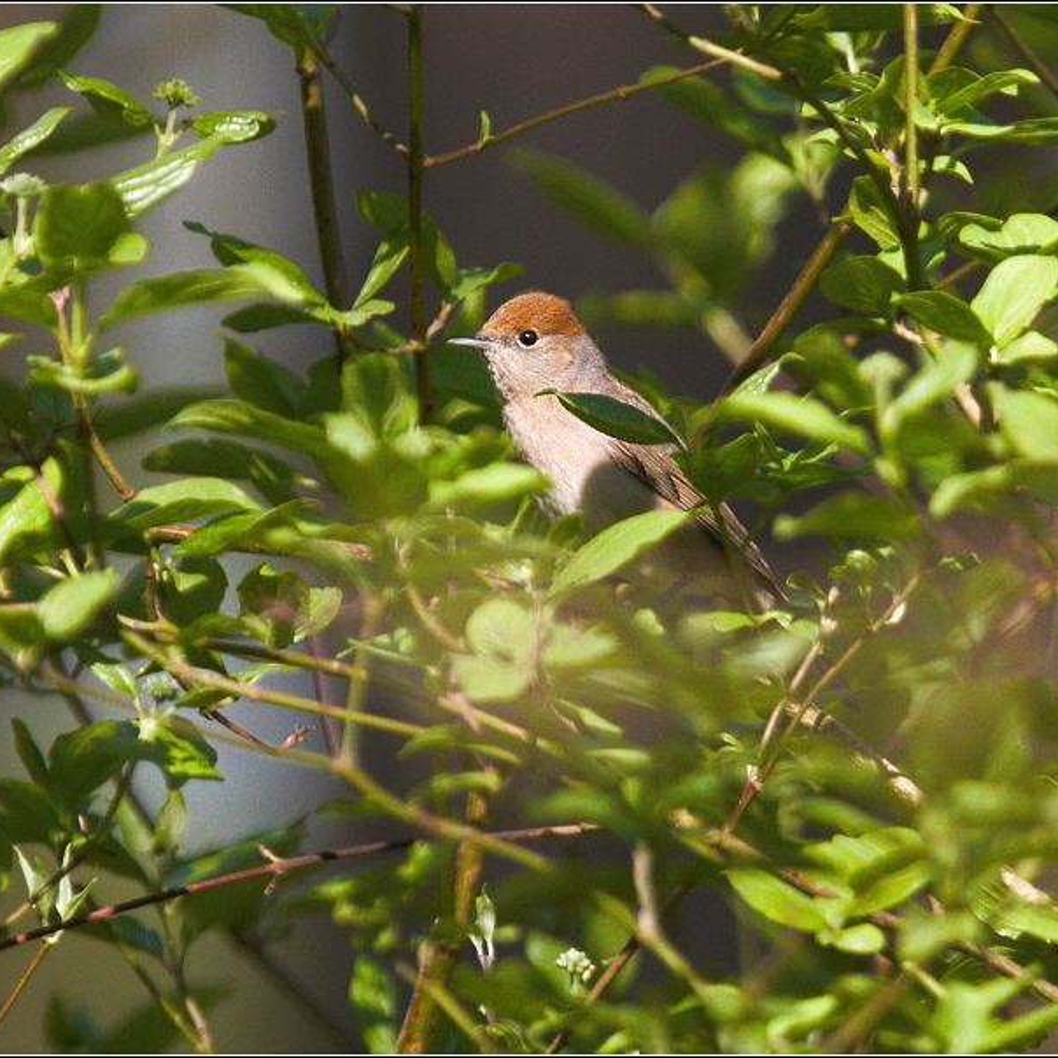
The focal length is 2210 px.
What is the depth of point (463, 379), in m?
0.751
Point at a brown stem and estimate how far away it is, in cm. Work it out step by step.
Position in the image: (321, 188)
Edges: (303, 48), (342, 363)
Span in pixels = sqrt((342 - 303)**2 + (363 - 48)**2) = 317 px
Real span ~ 10.6 cm
Distance from the camera = focal length * real span / span in pixels = 2210 * 10.6 / 317 = 73.9 cm
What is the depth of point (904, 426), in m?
0.573
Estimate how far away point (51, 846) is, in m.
0.717
